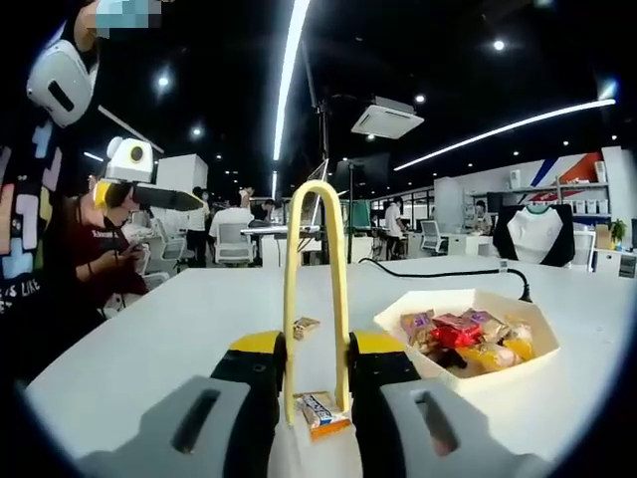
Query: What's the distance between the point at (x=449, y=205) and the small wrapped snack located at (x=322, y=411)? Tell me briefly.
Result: Approximately 20.1 ft.
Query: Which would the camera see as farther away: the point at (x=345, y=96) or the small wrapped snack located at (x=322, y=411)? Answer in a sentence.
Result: The point at (x=345, y=96) sits farther back.
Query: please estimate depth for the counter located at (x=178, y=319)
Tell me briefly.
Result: Estimated at 0.7 ft.
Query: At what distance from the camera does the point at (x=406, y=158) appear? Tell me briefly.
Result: 14.5 ft, roughly.
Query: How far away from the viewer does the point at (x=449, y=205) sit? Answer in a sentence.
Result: I'd say 16.1 ft.
